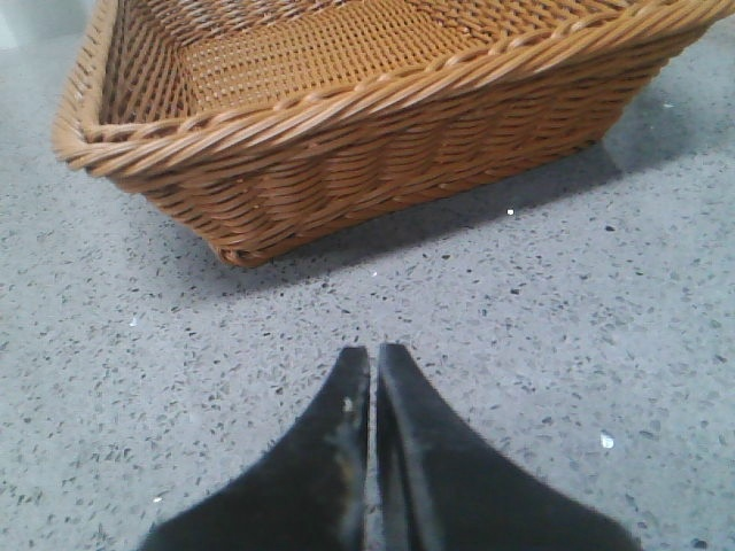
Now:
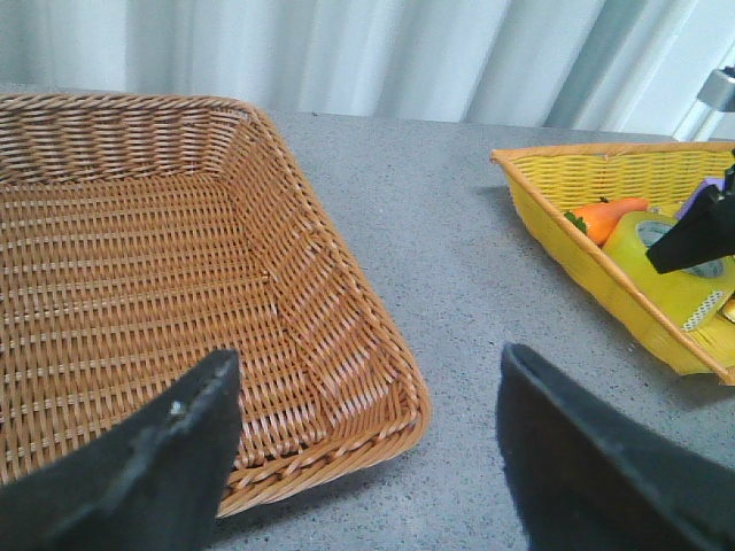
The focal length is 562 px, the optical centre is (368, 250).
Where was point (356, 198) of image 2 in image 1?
out of view
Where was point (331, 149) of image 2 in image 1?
out of view
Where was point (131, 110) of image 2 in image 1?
out of view
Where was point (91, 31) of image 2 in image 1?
out of view
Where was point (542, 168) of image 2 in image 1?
out of view
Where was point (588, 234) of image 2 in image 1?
out of view
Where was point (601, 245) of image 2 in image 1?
out of view
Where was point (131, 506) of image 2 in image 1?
on the gripper
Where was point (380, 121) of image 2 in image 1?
out of view
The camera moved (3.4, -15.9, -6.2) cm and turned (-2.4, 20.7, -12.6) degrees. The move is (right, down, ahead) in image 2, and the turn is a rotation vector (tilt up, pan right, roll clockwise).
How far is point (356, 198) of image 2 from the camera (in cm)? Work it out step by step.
In image 1: out of view, so can't triangulate
Depth ≈ 53.2 cm
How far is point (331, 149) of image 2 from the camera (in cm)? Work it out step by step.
In image 1: out of view, so can't triangulate
Depth ≈ 58.9 cm
